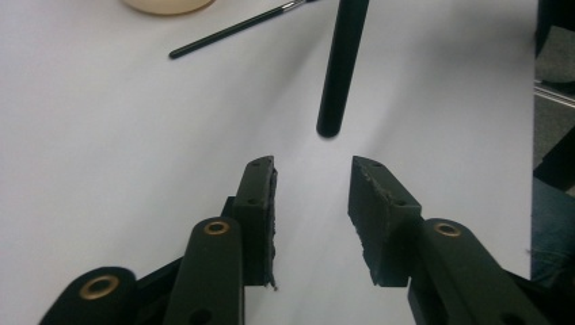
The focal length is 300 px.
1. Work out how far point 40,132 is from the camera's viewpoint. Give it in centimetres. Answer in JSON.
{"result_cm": 20.1}
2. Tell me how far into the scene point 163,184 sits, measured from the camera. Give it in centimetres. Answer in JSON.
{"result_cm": 18.6}
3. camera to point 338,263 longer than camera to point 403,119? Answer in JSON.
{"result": false}
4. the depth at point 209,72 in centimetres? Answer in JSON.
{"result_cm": 23.4}
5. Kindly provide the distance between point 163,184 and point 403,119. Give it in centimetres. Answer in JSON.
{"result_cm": 17.5}
